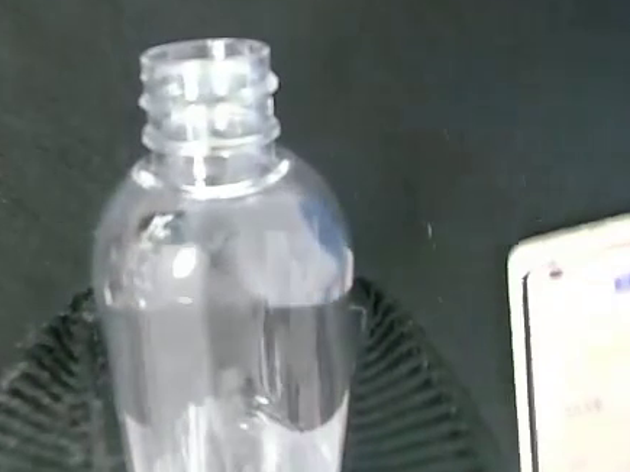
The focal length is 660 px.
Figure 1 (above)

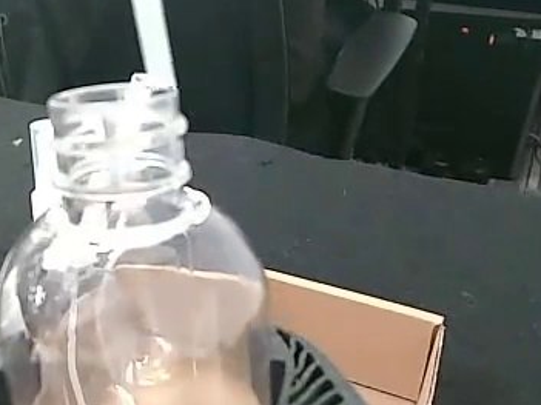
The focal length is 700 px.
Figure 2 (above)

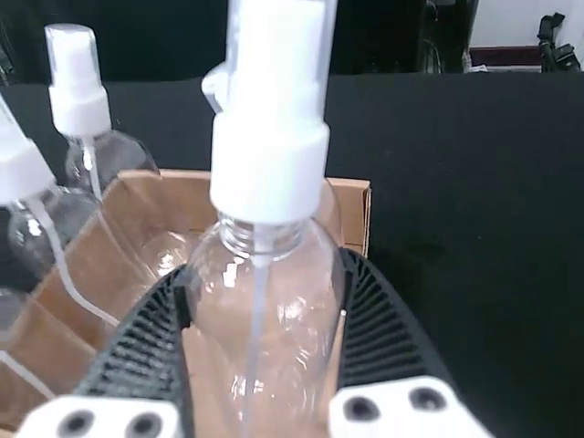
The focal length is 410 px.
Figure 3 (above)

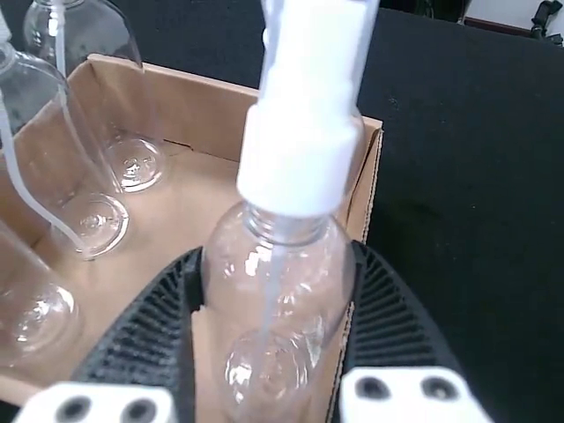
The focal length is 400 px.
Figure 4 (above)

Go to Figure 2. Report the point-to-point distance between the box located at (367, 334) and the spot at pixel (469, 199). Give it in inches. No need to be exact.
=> approx. 6 inches
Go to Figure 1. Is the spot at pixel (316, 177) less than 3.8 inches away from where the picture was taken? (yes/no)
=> no
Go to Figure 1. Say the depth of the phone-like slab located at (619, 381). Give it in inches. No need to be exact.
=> approx. 10 inches
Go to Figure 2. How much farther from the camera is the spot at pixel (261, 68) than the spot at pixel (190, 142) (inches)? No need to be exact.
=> approx. 7 inches
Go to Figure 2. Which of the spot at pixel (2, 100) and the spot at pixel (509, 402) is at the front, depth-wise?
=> the spot at pixel (509, 402)
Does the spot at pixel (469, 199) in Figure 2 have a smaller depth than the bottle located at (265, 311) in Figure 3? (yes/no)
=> no
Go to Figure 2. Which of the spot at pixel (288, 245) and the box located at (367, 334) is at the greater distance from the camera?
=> the spot at pixel (288, 245)
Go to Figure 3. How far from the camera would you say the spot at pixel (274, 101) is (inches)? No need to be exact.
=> approx. 3 inches
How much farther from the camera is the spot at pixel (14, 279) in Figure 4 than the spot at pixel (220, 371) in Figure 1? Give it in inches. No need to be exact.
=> 3 inches
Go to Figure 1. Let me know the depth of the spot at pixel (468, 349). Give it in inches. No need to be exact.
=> approx. 9 inches
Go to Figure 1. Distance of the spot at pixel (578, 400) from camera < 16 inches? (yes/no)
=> yes
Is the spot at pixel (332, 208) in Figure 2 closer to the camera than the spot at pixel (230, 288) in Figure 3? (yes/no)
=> no
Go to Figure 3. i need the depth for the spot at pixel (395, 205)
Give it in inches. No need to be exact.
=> approx. 11 inches
